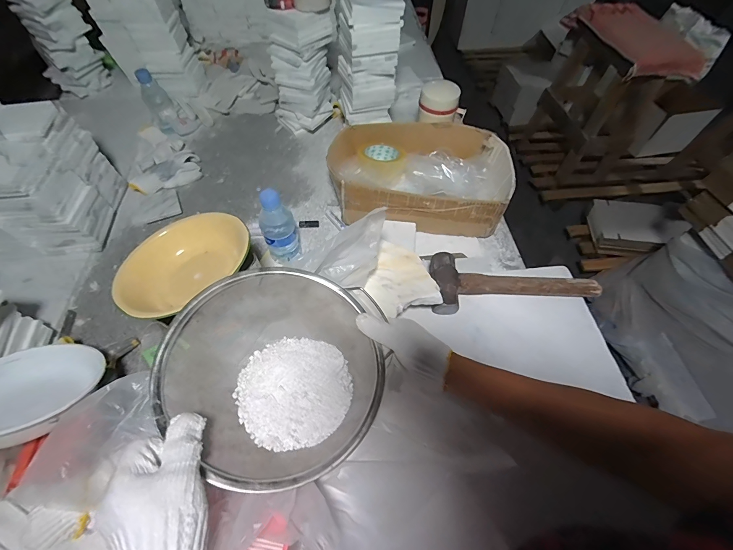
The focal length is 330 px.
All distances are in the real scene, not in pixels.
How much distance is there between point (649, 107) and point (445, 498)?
2106mm

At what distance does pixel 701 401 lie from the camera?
1068 millimetres

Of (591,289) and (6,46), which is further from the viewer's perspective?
(6,46)

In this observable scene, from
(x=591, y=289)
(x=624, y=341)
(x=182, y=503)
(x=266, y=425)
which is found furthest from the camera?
(x=624, y=341)

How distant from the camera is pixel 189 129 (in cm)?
88.1

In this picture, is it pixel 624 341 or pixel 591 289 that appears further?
pixel 624 341

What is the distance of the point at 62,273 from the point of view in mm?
630

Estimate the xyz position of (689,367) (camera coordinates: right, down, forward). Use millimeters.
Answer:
(1092, 313, 1109)

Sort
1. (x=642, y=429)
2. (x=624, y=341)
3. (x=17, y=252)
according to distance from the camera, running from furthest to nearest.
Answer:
(x=624, y=341) → (x=17, y=252) → (x=642, y=429)

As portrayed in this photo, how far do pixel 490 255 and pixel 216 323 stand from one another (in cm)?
52.8

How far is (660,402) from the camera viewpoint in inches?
45.64

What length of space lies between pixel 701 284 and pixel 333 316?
1255 millimetres

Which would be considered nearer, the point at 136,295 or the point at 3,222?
the point at 136,295

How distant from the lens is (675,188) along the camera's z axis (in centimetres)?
175.2

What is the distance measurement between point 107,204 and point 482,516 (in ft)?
2.81

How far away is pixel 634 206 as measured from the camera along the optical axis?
1503mm

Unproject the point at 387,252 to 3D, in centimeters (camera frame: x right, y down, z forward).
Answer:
(3.6, -3.8, 56.1)

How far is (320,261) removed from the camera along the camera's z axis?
0.46m

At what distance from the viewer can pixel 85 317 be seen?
595mm

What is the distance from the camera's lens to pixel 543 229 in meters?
1.77

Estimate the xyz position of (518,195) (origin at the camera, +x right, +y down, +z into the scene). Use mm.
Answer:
(839, -437, 1815)

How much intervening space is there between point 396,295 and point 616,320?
1.25 meters

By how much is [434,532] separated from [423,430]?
109mm
